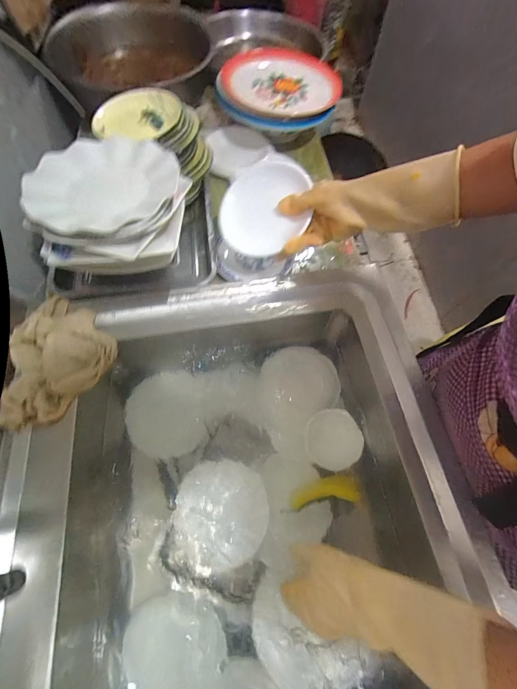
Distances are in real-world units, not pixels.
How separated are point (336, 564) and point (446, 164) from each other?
0.467m

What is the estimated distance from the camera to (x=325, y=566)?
0.341 meters

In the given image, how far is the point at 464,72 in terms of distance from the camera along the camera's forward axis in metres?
1.204

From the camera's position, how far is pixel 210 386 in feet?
1.696

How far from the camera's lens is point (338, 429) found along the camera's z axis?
485 millimetres

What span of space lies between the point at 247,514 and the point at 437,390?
0.333 m

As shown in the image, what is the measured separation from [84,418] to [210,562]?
29.1 centimetres

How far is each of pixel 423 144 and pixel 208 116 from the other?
1244 millimetres

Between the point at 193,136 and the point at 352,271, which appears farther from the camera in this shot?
the point at 193,136

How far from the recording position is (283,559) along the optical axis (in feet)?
1.398

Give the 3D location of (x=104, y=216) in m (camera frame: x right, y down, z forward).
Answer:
(-0.224, -0.187, 0.430)

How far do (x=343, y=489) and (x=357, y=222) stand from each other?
39.9 centimetres

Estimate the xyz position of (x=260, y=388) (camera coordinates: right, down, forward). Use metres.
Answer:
(0.003, 0.077, 0.521)

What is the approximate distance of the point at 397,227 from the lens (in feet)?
1.325

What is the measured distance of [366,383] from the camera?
0.528 metres

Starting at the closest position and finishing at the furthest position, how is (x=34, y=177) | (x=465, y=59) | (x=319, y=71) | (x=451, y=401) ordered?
(x=451, y=401) < (x=34, y=177) < (x=319, y=71) < (x=465, y=59)

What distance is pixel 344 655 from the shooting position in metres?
0.359

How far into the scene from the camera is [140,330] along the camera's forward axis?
1.468 feet

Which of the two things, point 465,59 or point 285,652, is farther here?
point 465,59

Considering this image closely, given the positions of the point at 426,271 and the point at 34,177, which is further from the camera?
the point at 426,271

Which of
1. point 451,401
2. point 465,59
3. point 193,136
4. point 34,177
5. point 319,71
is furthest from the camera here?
point 465,59

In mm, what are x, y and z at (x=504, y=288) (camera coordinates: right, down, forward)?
(940, -214, 1125)

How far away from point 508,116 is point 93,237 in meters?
1.716
